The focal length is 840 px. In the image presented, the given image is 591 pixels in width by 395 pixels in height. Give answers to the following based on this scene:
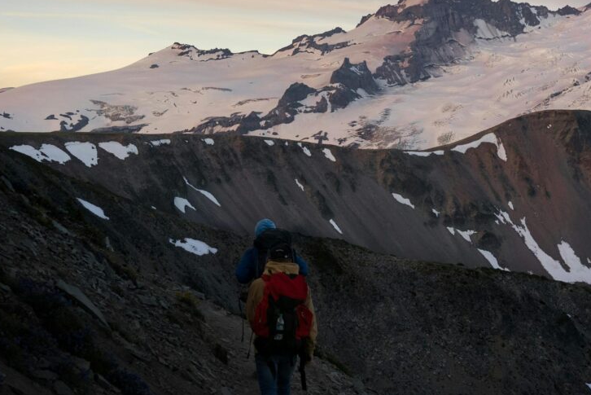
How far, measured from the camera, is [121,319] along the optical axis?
1903 centimetres

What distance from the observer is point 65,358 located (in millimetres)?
14342

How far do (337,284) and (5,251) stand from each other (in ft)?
165

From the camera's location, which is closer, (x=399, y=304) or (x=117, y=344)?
(x=117, y=344)

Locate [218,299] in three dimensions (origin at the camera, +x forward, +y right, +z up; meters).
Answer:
(56.94, -5.20, -6.90)

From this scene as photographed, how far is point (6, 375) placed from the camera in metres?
12.7

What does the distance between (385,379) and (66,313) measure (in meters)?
46.1

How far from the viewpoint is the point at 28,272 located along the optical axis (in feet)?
57.0

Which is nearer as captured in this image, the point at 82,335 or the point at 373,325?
the point at 82,335

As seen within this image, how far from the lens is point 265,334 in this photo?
15.1 meters

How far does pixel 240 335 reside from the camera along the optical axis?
981 inches

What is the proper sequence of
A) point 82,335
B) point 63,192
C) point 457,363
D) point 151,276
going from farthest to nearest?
point 457,363 > point 63,192 > point 151,276 > point 82,335

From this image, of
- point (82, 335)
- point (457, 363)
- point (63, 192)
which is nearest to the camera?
point (82, 335)

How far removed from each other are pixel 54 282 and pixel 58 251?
319 centimetres

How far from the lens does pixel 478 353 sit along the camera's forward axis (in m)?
63.8

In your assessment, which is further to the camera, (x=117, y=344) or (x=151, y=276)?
(x=151, y=276)

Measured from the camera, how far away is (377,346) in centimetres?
6227

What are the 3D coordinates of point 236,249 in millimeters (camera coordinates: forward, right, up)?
(69099, -4844, -4291)

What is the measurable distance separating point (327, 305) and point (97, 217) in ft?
61.1

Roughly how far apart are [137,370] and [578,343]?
60521mm

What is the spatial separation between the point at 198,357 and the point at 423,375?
42737 mm

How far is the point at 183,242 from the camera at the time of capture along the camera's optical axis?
6590cm

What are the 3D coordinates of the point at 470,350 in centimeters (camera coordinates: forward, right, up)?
(6381, 1350, -1178)
